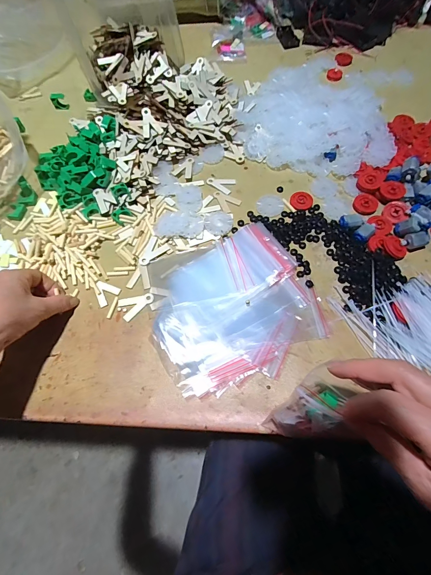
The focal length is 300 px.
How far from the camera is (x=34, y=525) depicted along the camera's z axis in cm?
85.2

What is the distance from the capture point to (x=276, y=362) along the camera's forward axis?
337 millimetres

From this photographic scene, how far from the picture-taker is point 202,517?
38.3 centimetres

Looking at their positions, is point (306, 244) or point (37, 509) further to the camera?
point (37, 509)

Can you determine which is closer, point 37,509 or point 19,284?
point 19,284

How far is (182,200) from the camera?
447 millimetres

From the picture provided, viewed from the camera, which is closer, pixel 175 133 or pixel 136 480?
pixel 175 133

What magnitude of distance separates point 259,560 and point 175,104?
0.648 m

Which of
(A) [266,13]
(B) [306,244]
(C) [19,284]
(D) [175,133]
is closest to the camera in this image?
(C) [19,284]

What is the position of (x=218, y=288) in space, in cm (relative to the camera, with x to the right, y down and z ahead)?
(0.4, 0.2, 37.8)

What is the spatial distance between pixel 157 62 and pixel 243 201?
12.66 inches

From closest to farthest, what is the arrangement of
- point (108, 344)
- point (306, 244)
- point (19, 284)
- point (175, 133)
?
point (19, 284)
point (108, 344)
point (306, 244)
point (175, 133)

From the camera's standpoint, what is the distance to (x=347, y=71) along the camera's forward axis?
1.856ft

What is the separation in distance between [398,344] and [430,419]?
16.2cm

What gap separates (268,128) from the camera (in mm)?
476

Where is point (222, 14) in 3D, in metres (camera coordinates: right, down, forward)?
(0.014, -0.580, 0.638)

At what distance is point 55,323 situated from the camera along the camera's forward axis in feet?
1.241

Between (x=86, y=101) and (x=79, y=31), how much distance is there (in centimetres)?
13.4

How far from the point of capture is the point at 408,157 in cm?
43.5

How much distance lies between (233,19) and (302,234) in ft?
1.803

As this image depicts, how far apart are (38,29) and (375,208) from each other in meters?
0.794

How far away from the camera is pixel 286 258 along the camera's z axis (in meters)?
0.380

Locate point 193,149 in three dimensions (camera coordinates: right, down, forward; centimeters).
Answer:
(-3.6, -22.4, 48.8)
